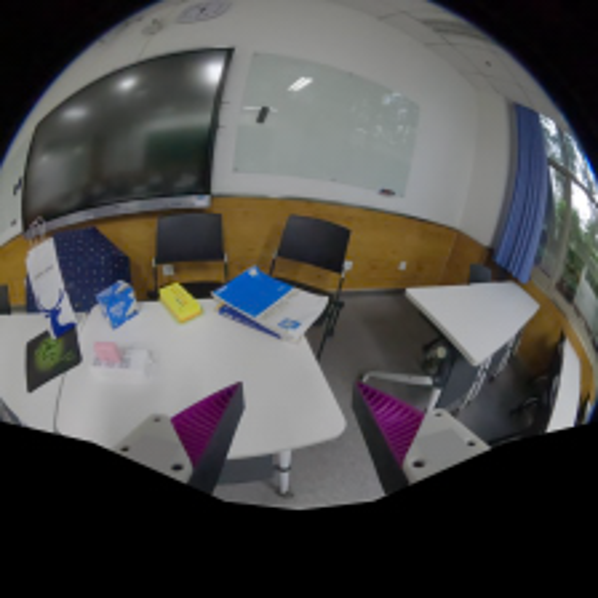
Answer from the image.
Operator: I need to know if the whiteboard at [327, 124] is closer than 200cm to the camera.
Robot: Yes
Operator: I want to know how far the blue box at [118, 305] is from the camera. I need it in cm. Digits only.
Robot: 51.5
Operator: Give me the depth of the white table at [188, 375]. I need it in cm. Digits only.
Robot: 47.4
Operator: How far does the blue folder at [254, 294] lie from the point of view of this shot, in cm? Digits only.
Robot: 73.6
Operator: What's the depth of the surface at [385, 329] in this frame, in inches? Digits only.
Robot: 81.4
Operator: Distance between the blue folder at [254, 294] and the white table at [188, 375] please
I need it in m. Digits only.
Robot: 0.342
